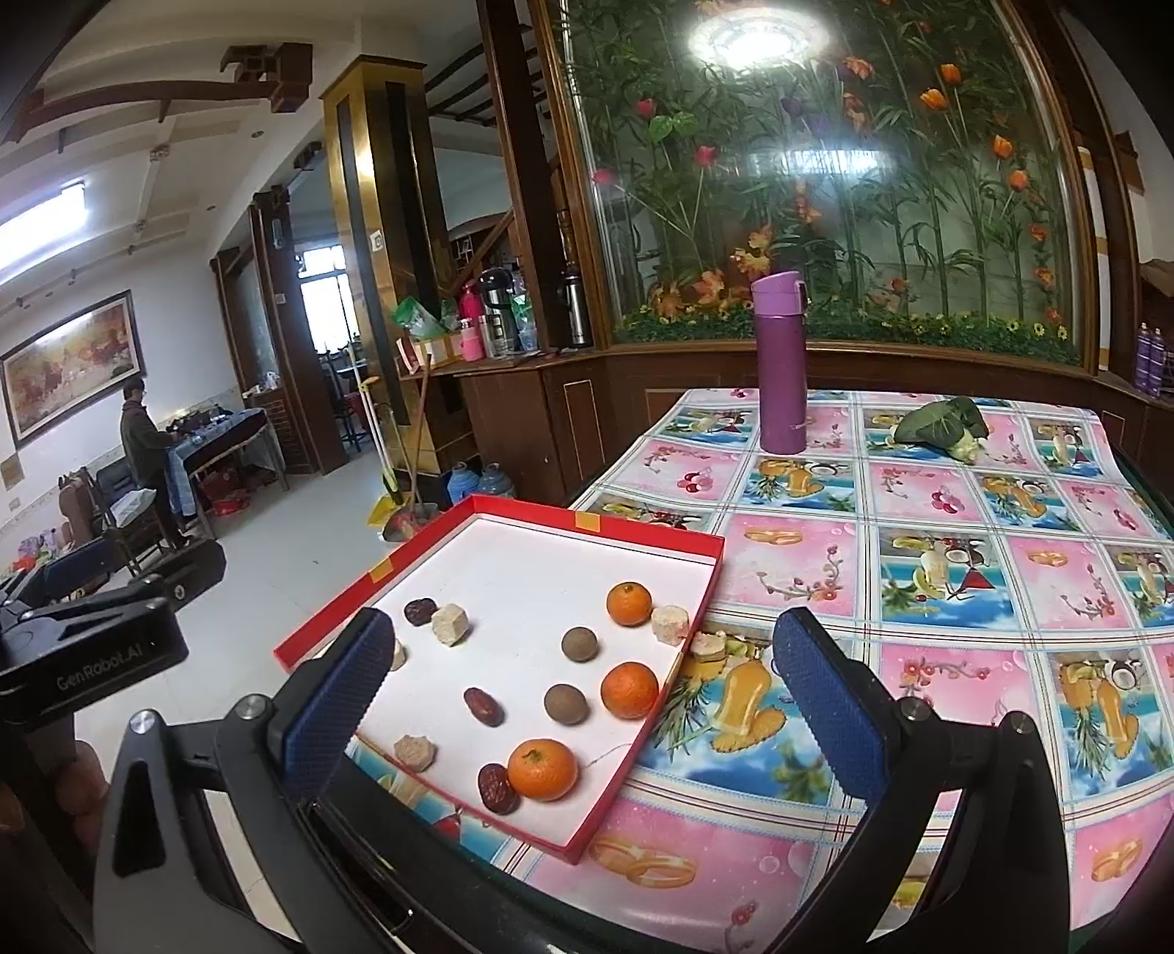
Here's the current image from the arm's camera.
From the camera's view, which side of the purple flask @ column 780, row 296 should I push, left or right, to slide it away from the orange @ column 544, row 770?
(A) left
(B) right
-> A
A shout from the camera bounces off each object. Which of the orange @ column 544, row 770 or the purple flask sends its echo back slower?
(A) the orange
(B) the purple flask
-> B
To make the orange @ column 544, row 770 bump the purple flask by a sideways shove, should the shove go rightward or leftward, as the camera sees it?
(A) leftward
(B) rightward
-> B
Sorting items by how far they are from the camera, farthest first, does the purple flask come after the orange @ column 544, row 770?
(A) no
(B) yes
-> A
